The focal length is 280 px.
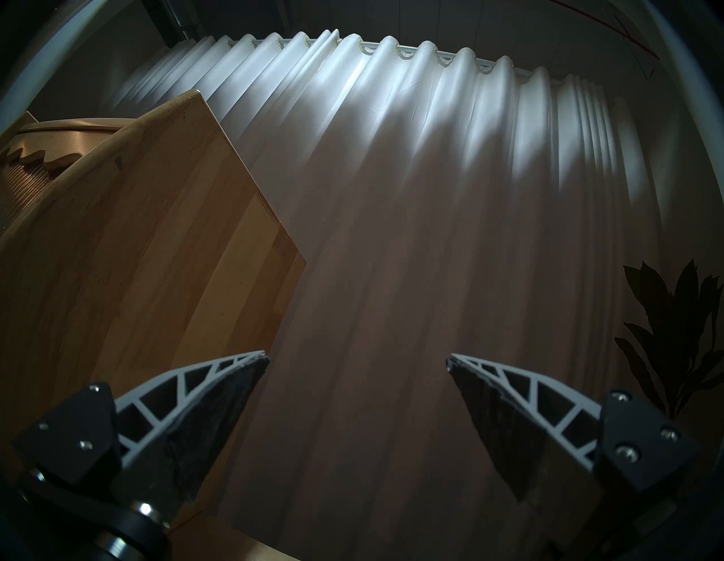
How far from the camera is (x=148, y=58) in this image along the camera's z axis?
1.846 m

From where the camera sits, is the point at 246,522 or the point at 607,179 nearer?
the point at 246,522

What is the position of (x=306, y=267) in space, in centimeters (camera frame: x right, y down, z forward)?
(-19.4, -4.2, 103.8)

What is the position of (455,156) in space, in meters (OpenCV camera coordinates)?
(0.433, -0.538, 1.173)

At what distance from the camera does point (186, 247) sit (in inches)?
7.33

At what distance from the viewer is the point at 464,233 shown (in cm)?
102.0

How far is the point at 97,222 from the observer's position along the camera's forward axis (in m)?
0.119

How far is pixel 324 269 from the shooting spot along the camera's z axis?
3.353 feet

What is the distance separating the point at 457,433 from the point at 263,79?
193.8 cm

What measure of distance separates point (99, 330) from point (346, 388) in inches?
31.41

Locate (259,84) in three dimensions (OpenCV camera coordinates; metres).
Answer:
(-0.559, -1.106, 1.430)

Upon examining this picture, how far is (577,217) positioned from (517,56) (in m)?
1.270

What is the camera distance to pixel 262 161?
1.237 m

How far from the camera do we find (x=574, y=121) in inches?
45.55

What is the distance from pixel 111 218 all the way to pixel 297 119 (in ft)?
4.705

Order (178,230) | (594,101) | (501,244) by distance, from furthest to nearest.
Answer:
(594,101), (501,244), (178,230)

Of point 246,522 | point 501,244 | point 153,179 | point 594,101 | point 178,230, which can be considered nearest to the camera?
point 153,179

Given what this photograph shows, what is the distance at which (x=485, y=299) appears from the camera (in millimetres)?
928

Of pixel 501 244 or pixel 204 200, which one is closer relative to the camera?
pixel 204 200

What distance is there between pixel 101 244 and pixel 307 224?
102.2cm

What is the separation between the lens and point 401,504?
71.3 cm

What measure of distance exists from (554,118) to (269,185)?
4.791 ft

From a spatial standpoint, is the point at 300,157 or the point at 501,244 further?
the point at 300,157
